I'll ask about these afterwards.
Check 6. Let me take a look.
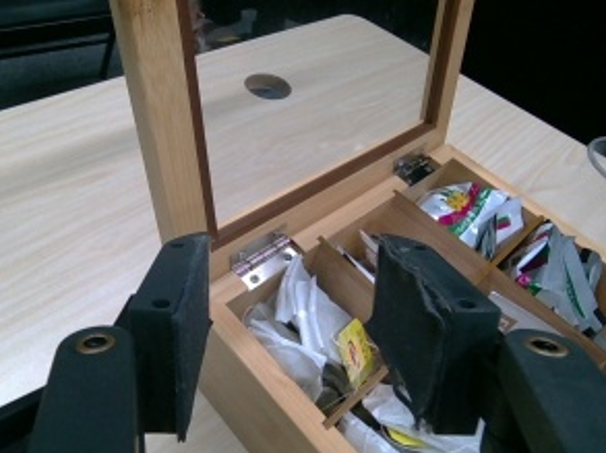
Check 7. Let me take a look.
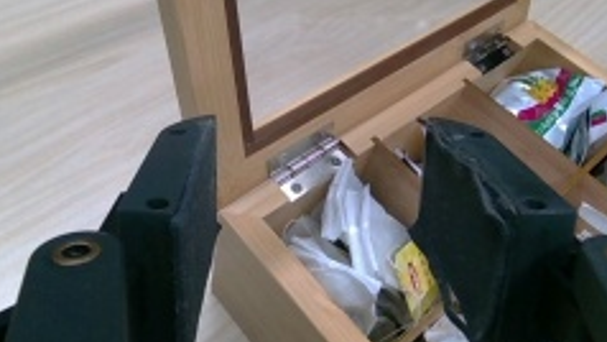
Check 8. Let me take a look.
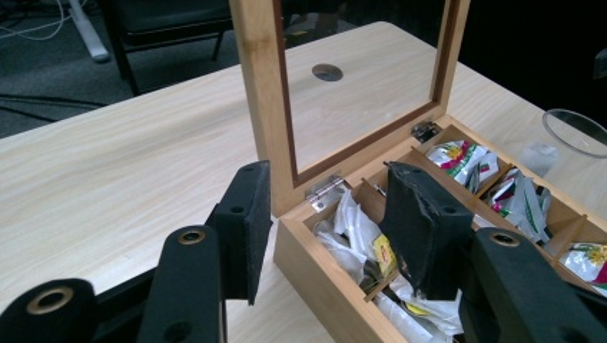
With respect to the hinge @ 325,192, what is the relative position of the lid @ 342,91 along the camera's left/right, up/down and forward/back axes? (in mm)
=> 12 millimeters right, then 76 millimeters up, then 16 millimeters back
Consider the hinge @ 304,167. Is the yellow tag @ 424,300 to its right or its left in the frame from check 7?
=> right
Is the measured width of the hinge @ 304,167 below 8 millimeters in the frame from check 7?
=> no
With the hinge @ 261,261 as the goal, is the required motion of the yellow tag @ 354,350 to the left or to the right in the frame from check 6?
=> left
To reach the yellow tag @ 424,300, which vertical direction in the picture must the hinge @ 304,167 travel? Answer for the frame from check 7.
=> down
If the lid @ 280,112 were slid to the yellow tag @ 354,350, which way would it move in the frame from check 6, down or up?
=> down
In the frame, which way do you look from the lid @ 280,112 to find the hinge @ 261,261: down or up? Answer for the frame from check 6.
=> down
